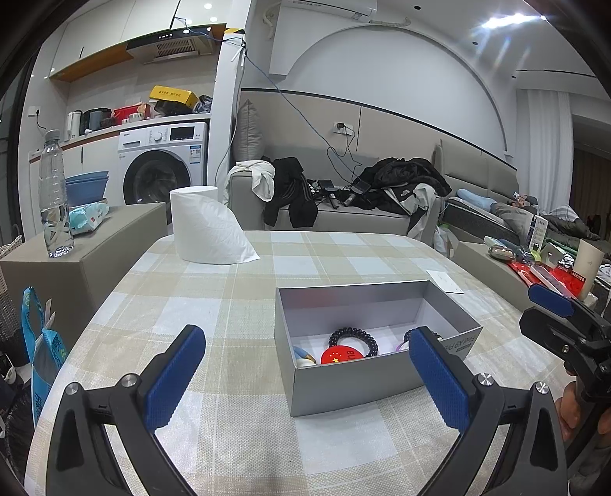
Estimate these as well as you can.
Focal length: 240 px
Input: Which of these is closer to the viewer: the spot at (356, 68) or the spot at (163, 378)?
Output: the spot at (163, 378)
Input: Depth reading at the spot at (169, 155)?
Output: 1.121 m
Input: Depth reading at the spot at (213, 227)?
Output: 0.377 m
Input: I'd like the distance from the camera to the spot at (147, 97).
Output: 1.380 m
